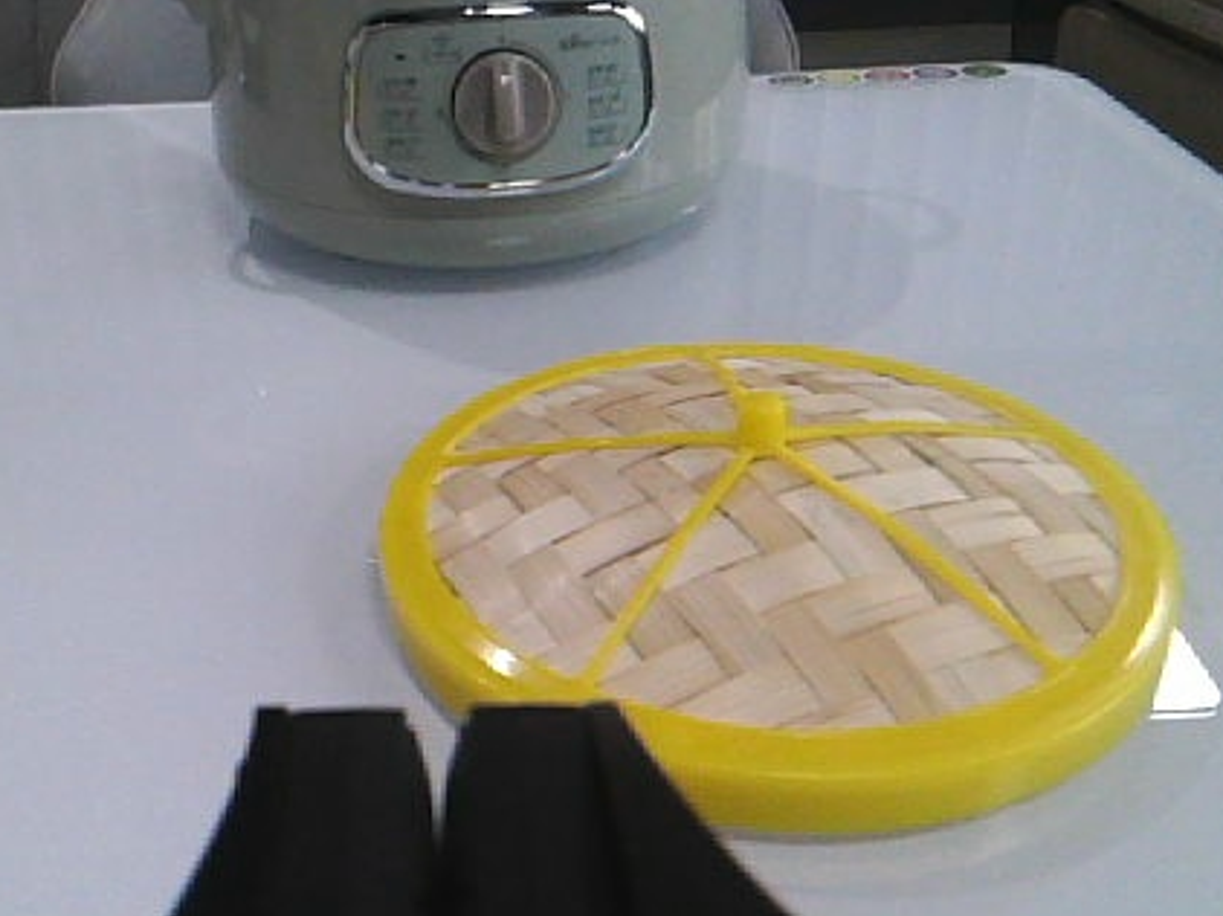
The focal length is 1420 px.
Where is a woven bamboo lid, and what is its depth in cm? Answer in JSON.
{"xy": [781, 578], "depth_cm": 36.3}
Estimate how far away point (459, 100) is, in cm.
54.3
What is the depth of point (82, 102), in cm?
90.6
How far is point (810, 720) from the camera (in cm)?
33.4
